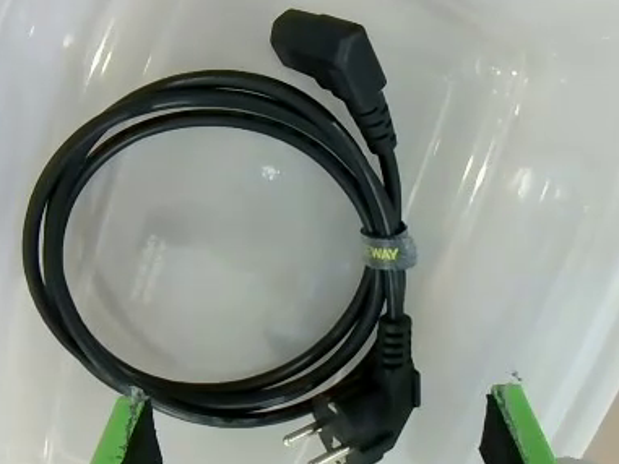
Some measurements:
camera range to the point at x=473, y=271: 263mm
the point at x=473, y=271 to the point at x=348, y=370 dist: 74mm
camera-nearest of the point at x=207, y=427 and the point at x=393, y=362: the point at x=393, y=362
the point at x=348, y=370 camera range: 243mm
